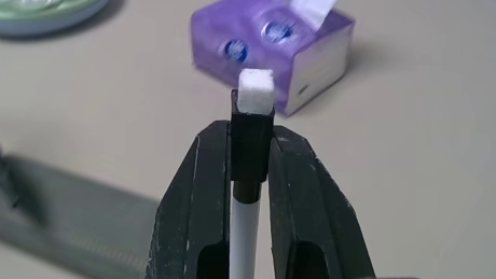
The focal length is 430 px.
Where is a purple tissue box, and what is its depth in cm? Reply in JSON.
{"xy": [249, 28], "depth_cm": 37.0}
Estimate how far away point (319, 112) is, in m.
0.379
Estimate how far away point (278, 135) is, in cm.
11.9
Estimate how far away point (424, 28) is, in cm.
49.1
